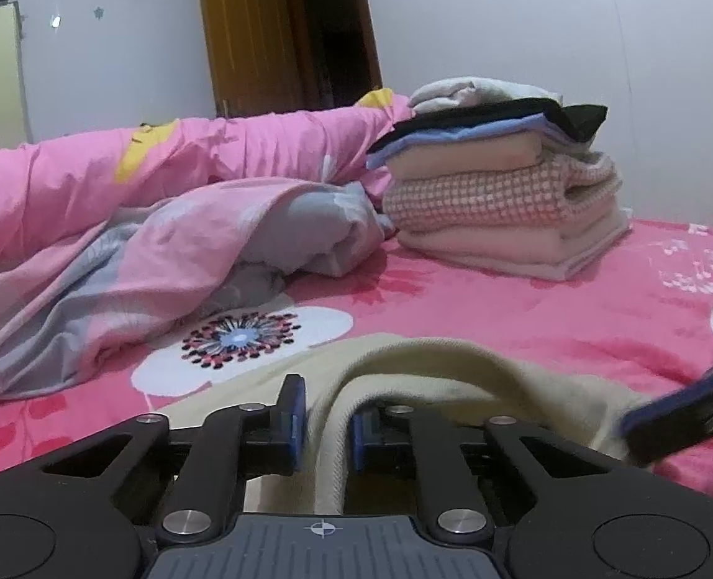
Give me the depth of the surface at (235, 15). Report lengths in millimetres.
Roughly 2202 millimetres.
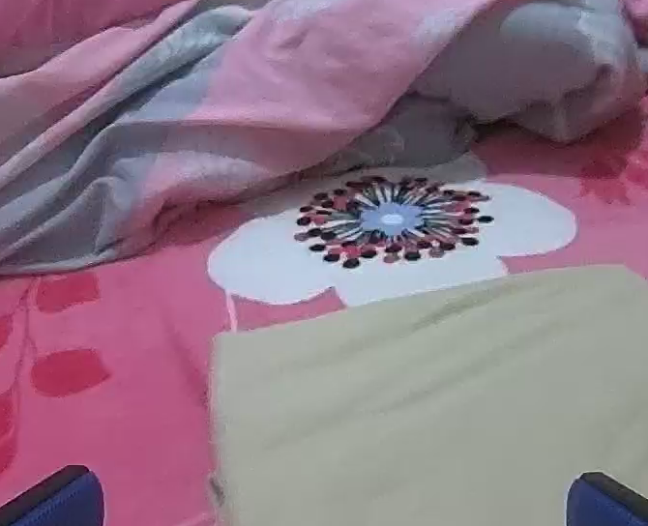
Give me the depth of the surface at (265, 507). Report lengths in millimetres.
Roughly 221 millimetres.
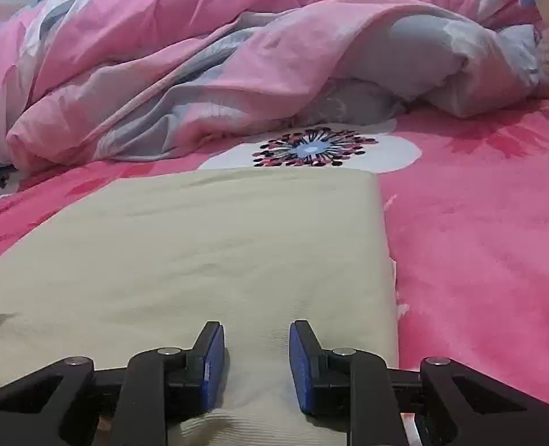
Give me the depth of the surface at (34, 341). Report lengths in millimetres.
Roughly 139 millimetres.
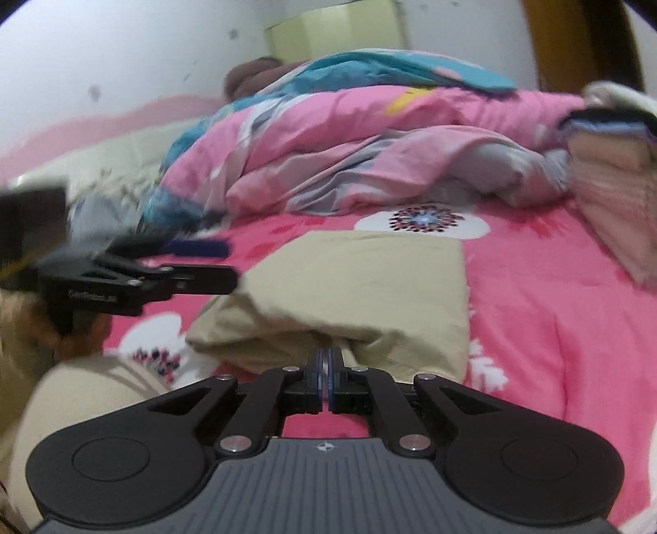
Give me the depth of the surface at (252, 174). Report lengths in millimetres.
Roughly 671 millimetres.
